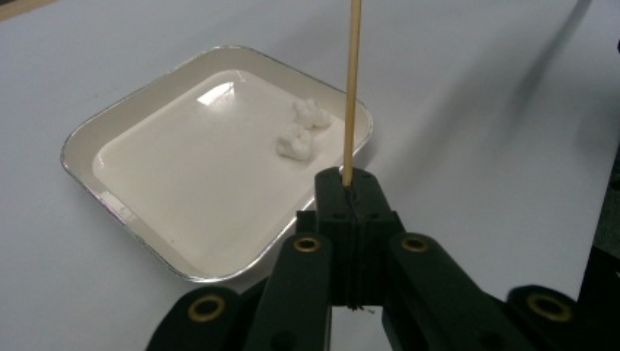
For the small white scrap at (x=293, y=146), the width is 2.1 cm.
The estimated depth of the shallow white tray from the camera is 20.6 cm.
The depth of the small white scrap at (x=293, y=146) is 19.6 cm.
